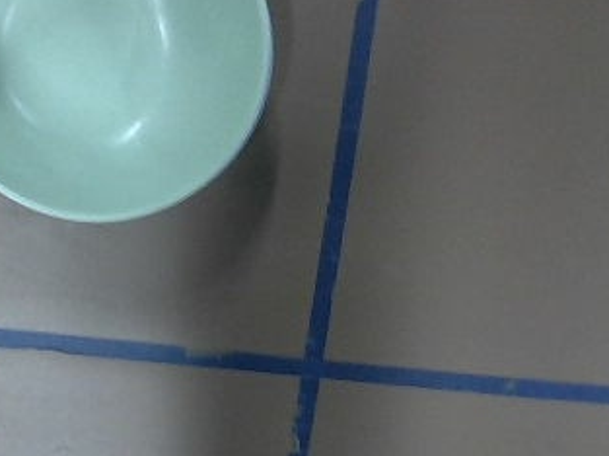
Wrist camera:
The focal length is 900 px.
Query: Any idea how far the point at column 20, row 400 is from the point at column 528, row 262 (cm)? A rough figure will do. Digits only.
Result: 26
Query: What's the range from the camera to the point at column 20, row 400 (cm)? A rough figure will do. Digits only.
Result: 43
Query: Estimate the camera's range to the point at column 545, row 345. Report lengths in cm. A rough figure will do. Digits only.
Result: 47
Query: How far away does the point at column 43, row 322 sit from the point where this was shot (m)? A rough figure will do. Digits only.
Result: 0.43
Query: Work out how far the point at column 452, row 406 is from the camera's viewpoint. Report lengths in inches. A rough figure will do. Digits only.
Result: 19
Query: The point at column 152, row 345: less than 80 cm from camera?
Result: yes
